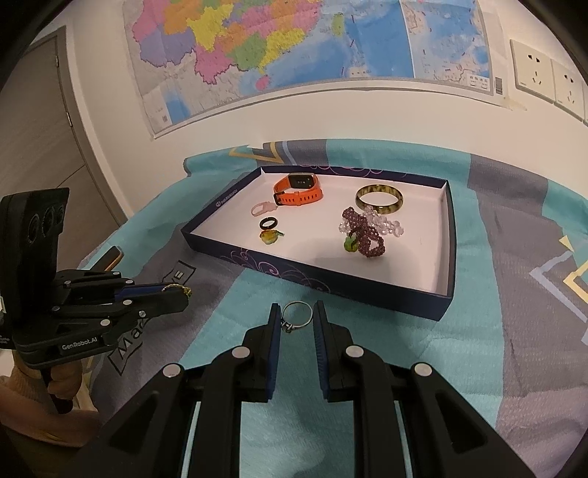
Guess how far the spot at column 141, row 159 is from the lens.

Around 727 mm.

Determine the distance from the spot at column 191, row 364 to the spot at column 274, row 72.

Around 463 mm.

What's the z-distance of the spot at column 361, row 152 from the camera?

Around 344 mm.

